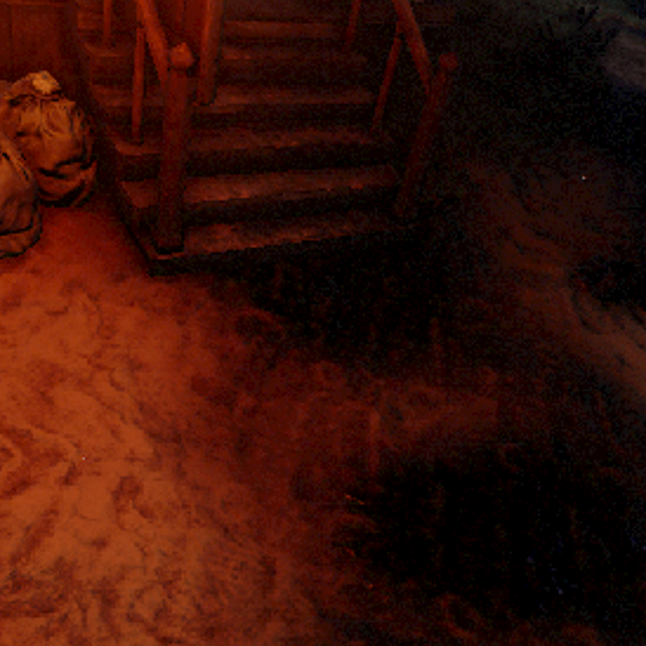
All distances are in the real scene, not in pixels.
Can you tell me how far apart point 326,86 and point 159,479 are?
314cm

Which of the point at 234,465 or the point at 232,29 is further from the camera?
the point at 232,29

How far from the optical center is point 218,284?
421cm

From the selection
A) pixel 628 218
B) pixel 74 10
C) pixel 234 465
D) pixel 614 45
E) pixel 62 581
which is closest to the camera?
pixel 62 581

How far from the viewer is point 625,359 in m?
4.49

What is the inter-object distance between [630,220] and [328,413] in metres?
3.73

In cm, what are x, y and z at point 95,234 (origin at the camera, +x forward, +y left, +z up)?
(434, 129, 48)

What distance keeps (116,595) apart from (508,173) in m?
4.81

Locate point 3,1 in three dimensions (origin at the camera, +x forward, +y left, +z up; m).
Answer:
(4.44, 1.80, 1.79)

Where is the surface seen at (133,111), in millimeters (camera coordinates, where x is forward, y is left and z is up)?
(4132, 1008, 1105)

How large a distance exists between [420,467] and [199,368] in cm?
115

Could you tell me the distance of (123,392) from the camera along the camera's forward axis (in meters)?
3.34

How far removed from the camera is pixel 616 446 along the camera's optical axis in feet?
12.5

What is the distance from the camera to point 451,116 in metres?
6.86

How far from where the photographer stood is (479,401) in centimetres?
386

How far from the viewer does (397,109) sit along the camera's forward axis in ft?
21.6

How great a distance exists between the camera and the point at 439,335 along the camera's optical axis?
4.24 m

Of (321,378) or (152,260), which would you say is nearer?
(321,378)

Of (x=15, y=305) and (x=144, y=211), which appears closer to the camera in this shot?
(x=15, y=305)

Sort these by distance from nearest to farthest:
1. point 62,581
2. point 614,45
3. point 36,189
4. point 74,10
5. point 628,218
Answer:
point 62,581 < point 36,189 < point 74,10 < point 628,218 < point 614,45

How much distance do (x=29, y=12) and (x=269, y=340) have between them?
260 cm

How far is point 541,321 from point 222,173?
83.3 inches

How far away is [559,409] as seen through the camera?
3.96 metres
